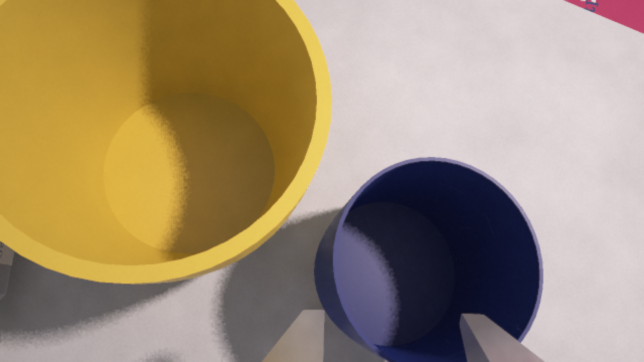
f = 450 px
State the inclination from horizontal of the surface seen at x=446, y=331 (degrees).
88 degrees

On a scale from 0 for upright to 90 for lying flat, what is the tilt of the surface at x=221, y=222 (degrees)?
90 degrees

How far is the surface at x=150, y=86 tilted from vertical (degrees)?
14 degrees

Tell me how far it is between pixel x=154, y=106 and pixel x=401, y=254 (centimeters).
13.8 centimeters

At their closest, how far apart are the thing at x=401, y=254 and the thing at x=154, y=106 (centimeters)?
1.4 centimeters

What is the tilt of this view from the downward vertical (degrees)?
16 degrees

